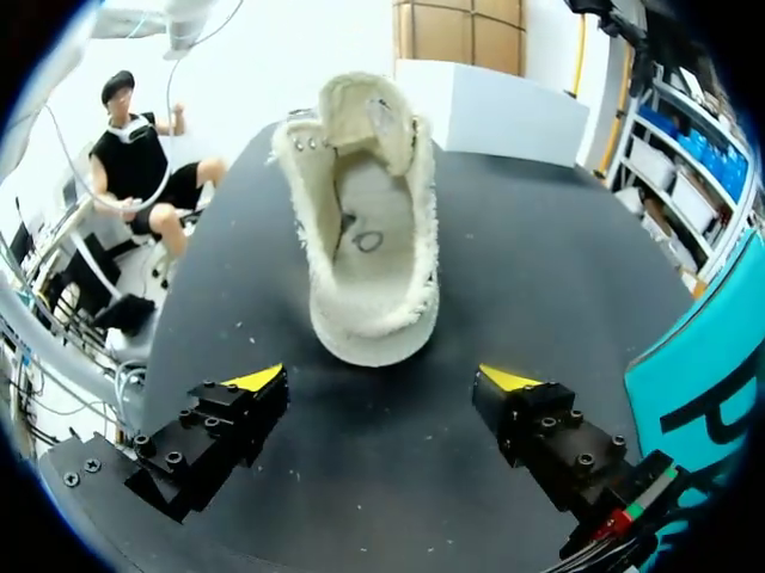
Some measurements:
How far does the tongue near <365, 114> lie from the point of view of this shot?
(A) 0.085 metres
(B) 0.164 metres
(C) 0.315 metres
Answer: B
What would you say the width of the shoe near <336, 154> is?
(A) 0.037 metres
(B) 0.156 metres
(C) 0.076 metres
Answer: C
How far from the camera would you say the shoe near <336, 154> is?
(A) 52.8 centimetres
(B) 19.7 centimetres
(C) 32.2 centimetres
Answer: B
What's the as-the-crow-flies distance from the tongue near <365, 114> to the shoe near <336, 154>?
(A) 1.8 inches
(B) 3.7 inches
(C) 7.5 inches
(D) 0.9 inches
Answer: A
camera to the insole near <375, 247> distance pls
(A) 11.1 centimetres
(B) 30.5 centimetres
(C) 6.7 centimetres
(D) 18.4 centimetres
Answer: D
